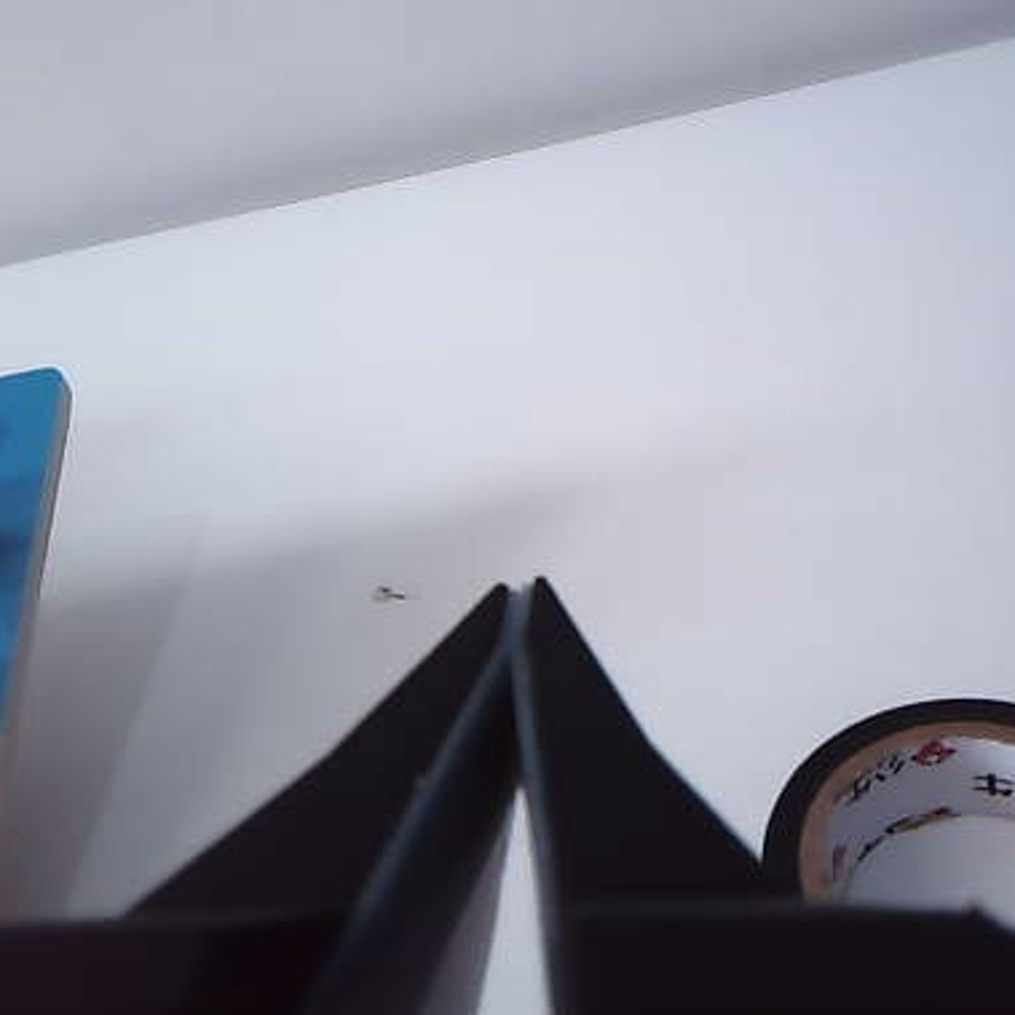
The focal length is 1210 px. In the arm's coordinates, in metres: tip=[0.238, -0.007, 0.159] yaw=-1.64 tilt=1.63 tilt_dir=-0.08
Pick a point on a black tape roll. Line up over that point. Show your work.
Black tape roll: at (992, 850)
Spot straight below the gripper: (477, 876)
Offset right in the picture ≈ 0.058 m
Offset up in the picture ≈ 0.085 m
Picture right, in the arm's axes = (cos(yaw), sin(yaw)) = (cos(-1.64), sin(-1.64)) = (-0.069, -0.998)
Picture up, in the arm's axes = (-sin(yaw), cos(yaw)) = (0.998, -0.069)
Move = offset right · picture right + offset up · picture up = 0.058 · (-0.069, -0.998) + 0.085 · (0.998, -0.069) = (0.081, -0.064) m
New position = tip + move = (0.238, -0.007) + (0.081, -0.064) = (0.319, -0.071) m
Length of the move = √(0.081² + (-0.064)²) = 0.103 m
Already lined up (within 0.02 m)? 0.103 ≥ 0.02, so no
